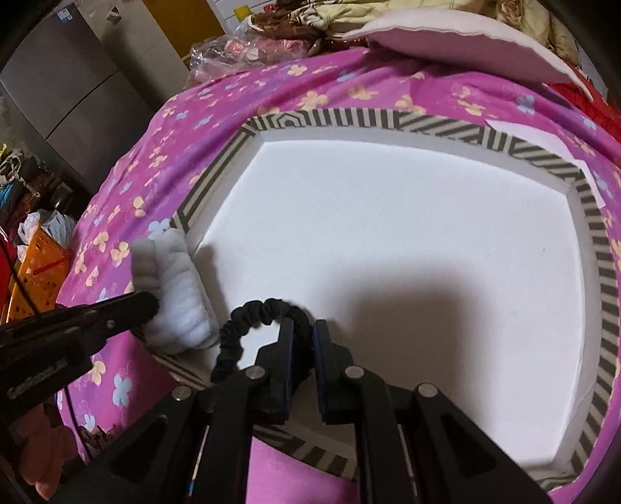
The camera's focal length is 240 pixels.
### Judge whether the surface at x=208, y=115 lies more than 80 cm away from the camera. Yes or no?
no

### For the surface at x=134, y=228 and the surface at x=274, y=283, whose distance to the camera is larger?
the surface at x=134, y=228

### How do the surface at x=181, y=288 and the surface at x=221, y=454 compare, which is closer to the camera?
the surface at x=221, y=454

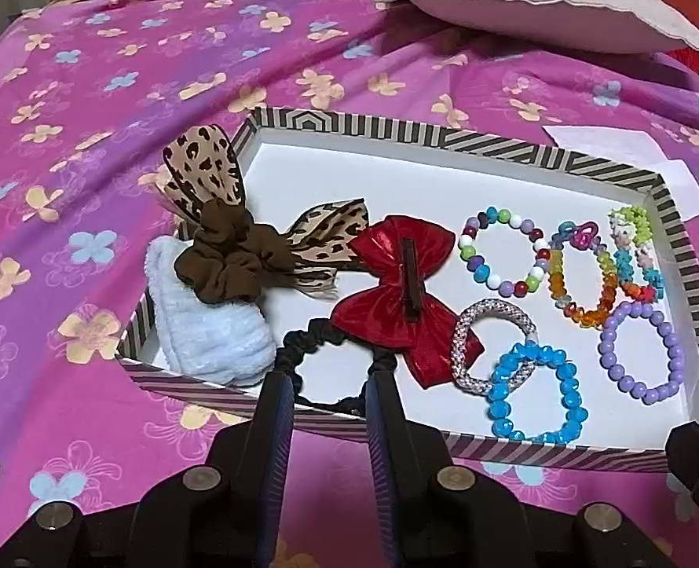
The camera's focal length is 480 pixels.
### Judge whether the surface at x=365, y=171 lies more than 20 cm away from the camera. Yes or no?
yes

### For the surface at x=634, y=229 and the surface at x=95, y=26, whose distance to the camera is larger?
the surface at x=95, y=26

### How do the surface at x=420, y=262 and the surface at x=10, y=152 compare, which is closer to the camera?
the surface at x=420, y=262

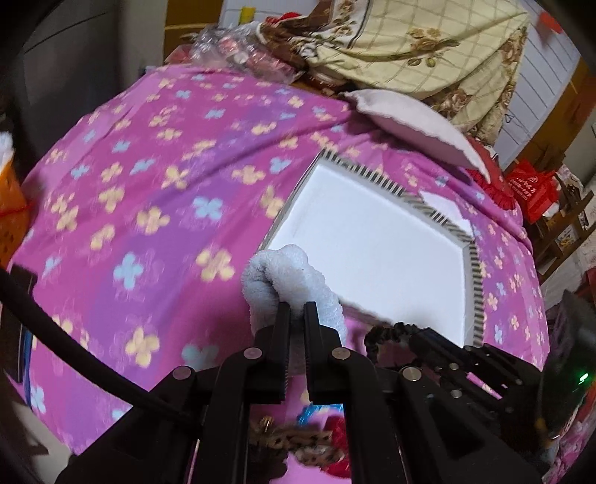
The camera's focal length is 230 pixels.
### Judge whether the surface at x=439, y=342 lies more than 8 cm away from the camera. Yes or no?
yes

### For the surface at x=215, y=419 and the surface at x=121, y=245, whose distance to the camera is larger?
the surface at x=121, y=245

### How do the surface at x=154, y=340 and the surface at x=392, y=390 compare, which is closer to the camera?
the surface at x=392, y=390

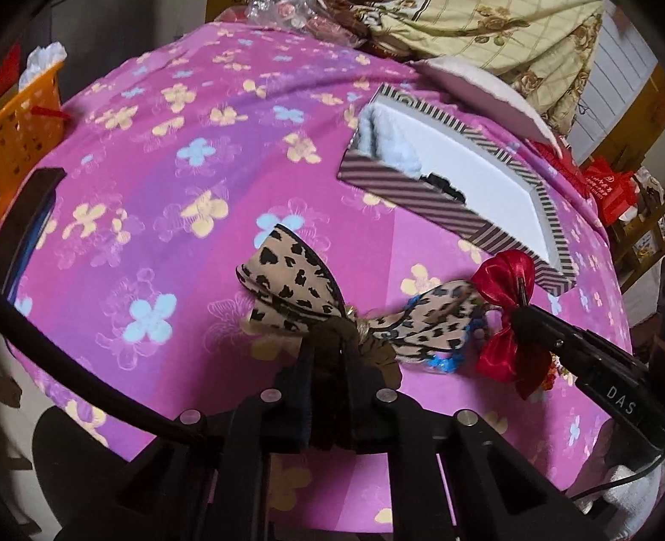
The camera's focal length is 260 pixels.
### Judge whether the surface at x=412, y=411 lies more than 4.2 cm away from the camera. Yes or no?
yes

### For the surface at x=157, y=153 and the surface at x=462, y=174, whose distance to the camera is larger?
the surface at x=462, y=174

### How do the surface at x=319, y=212 and the surface at x=450, y=381 compare, which is closer to the camera?
the surface at x=450, y=381

